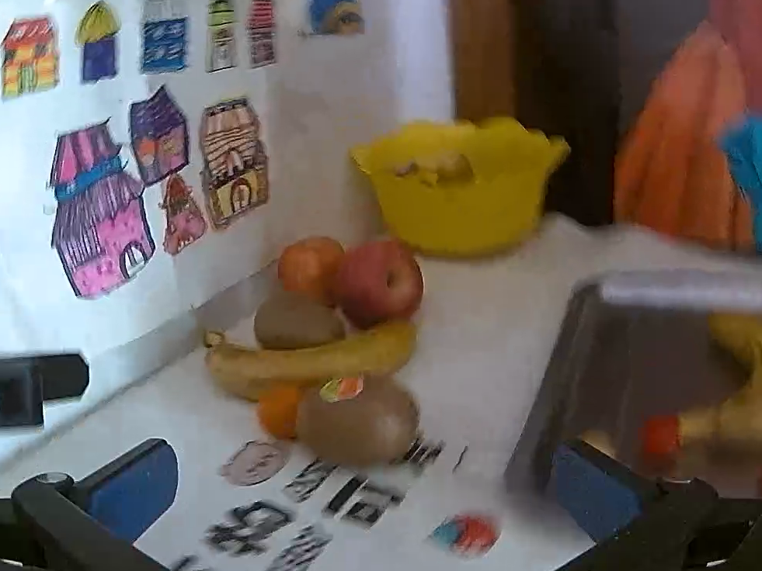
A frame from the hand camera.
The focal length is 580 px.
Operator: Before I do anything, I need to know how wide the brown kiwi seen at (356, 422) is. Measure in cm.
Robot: 6.4 cm
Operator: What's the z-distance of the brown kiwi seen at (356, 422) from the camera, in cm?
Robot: 29.2 cm
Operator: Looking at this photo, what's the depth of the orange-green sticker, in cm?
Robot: 30.1 cm
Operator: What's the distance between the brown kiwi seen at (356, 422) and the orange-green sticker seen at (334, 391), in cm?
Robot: 2.1 cm
